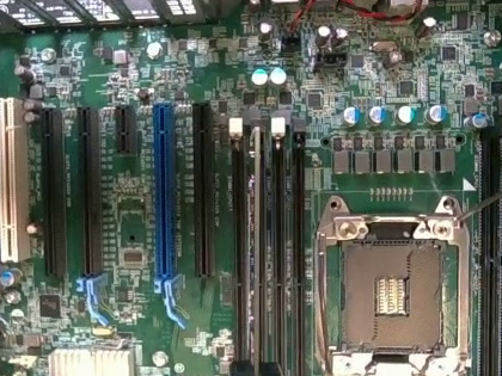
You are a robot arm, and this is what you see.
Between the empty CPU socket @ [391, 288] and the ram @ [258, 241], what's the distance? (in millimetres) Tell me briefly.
The 3D distance between the empty CPU socket @ [391, 288] and the ram @ [258, 241] comes to 72 millimetres.
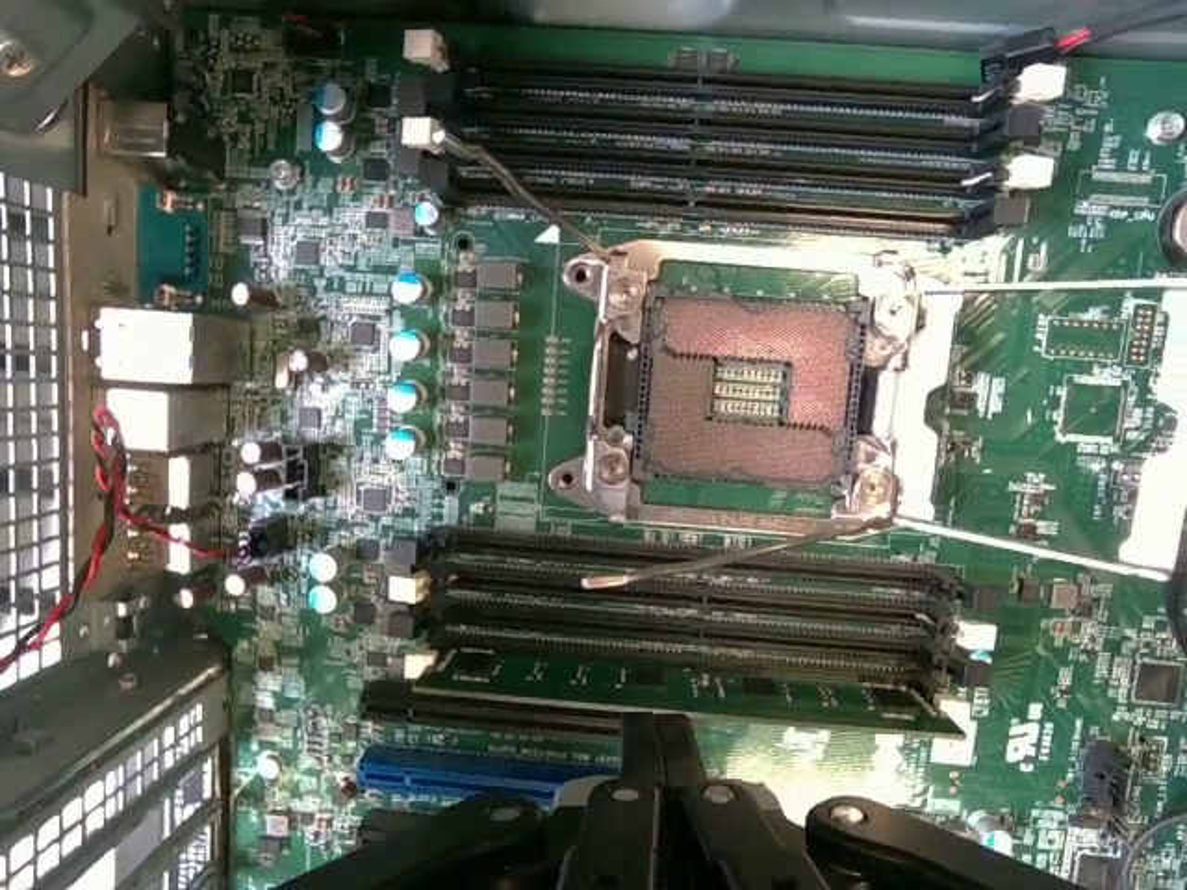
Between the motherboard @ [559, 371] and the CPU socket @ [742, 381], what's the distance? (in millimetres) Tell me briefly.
The 3D distance between the motherboard @ [559, 371] and the CPU socket @ [742, 381] comes to 50 millimetres.
